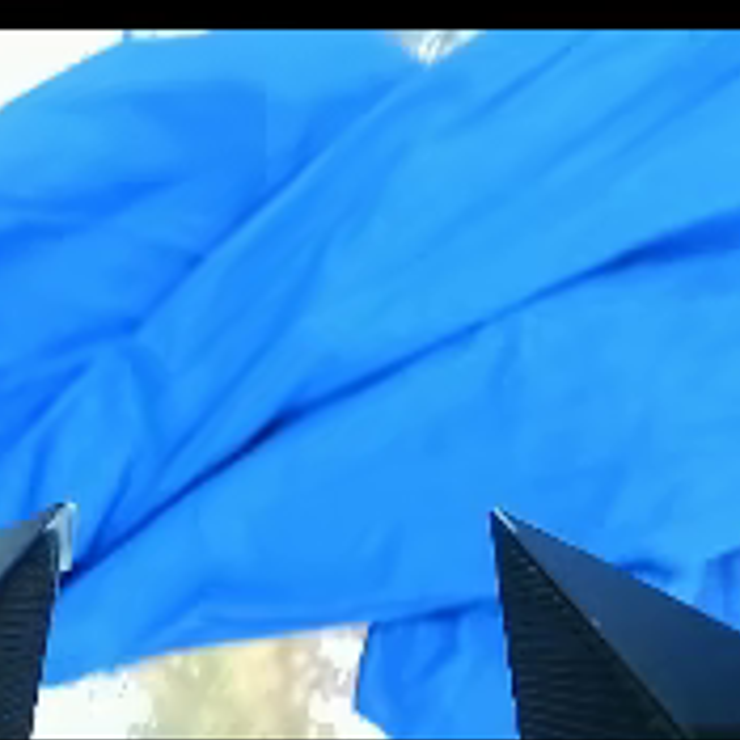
Please tell me the depth of the point at (116, 133) as seen from the camera. Measure in inches. Round it. Say it as you would aloud.
seventeen inches
So is the point at (289, 78) further from the camera than 9 inches, would you say? (yes/no)
yes
Let me check the distance from the point at (331, 162) to the point at (632, 222). Measure in inches. Round it. Say it as you would aloud.
five inches
From where this photo was taken, how far away is the point at (446, 543)? Measure in inches. Round it. Say it as you would aloud.
sixteen inches
What's the straight distance from the point at (78, 137) over to the point at (289, 78)? Measure in inches. Round it. Say it as you would aloud.
four inches
